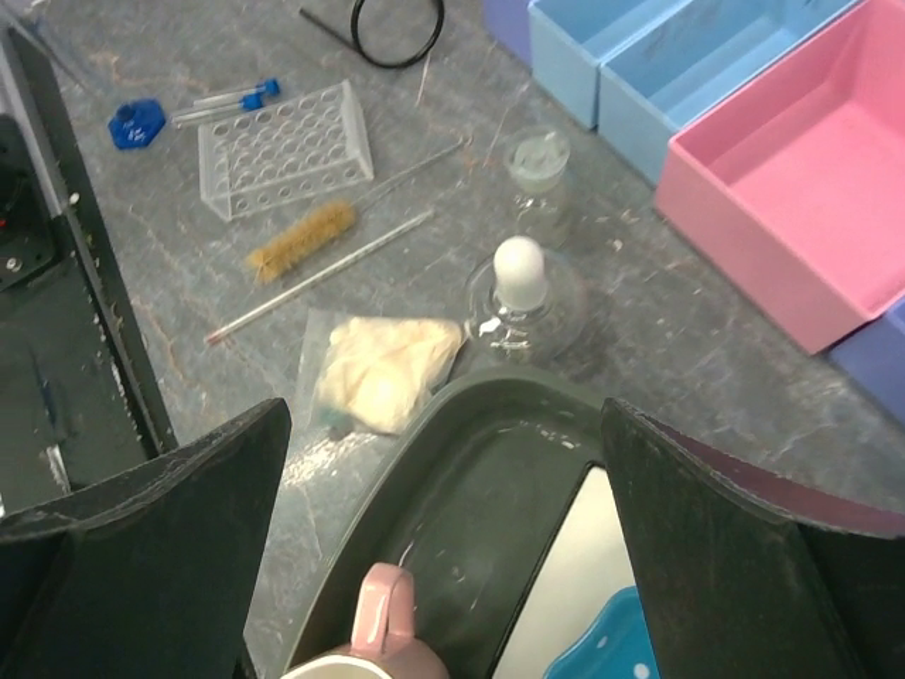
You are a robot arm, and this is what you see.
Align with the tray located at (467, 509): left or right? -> right
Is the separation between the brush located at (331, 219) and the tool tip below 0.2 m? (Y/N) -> N
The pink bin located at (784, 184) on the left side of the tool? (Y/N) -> N
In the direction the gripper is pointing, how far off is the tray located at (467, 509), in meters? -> 0.065 m
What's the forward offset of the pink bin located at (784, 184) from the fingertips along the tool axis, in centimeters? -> 24.9 cm
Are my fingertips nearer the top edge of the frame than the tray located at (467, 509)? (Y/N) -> Y
